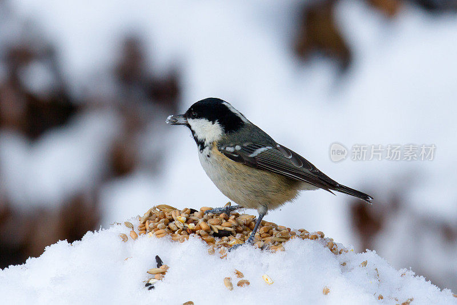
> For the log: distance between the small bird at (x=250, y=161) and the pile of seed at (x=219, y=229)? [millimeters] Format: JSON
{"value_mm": 42}
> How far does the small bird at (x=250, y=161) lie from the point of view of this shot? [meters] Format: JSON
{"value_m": 0.368}
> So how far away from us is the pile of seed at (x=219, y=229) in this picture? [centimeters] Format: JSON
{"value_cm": 35.1}
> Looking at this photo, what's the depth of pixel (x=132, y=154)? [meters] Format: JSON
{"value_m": 0.426}
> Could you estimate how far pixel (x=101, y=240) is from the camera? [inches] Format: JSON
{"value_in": 13.4}
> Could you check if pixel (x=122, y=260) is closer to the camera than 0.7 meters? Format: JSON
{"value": true}
